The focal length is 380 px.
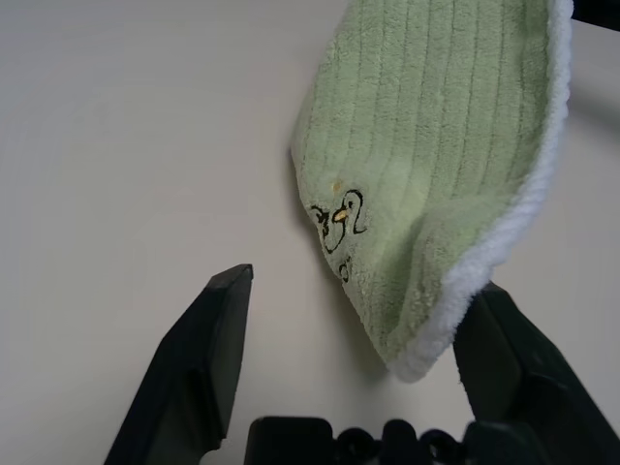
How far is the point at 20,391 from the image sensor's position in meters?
0.145

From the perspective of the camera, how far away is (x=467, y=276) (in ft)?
0.338

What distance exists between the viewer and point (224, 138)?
27.7 cm

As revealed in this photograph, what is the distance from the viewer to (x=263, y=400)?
151mm

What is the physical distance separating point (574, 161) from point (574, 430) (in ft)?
1.016

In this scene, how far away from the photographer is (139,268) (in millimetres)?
191

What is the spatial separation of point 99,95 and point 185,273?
7.94 inches

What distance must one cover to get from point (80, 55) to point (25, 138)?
136mm

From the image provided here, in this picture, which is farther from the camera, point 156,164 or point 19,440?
point 156,164

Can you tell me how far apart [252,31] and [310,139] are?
28.3 cm

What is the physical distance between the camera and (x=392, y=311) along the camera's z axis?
0.147m

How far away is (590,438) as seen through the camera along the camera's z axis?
0.066 meters

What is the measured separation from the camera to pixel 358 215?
7.07 inches

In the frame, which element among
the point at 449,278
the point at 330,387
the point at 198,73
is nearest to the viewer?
the point at 449,278

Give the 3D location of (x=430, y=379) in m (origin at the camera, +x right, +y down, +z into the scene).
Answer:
(0.053, 0.063, 0.167)

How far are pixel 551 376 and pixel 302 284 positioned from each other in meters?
0.128

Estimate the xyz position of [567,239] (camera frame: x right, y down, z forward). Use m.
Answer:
(0.164, 0.002, 0.243)

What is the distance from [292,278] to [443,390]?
8.6 cm

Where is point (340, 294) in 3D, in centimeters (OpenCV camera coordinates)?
(1.5, 2.9, 19.0)

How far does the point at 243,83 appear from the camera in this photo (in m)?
0.339

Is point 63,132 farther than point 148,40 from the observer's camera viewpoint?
No

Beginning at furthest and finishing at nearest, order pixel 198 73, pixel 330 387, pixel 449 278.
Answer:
pixel 198 73 → pixel 330 387 → pixel 449 278

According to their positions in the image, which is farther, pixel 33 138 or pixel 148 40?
pixel 148 40
